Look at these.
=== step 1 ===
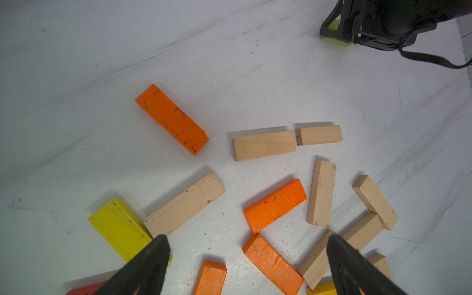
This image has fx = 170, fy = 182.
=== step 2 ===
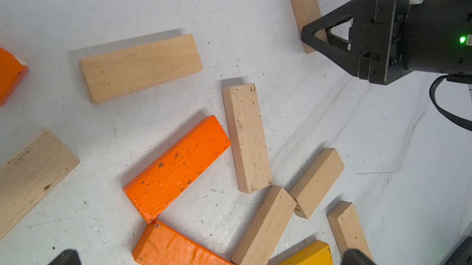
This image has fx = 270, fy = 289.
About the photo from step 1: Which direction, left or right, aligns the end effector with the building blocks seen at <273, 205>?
right
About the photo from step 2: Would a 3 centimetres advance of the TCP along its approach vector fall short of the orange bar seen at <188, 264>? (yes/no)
yes
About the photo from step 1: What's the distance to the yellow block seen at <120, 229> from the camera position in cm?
approx. 17.0 centimetres
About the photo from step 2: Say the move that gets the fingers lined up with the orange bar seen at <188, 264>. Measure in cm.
left 1.1 centimetres and down 10.1 centimetres
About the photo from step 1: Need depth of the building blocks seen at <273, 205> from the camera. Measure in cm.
approx. 21.9 centimetres
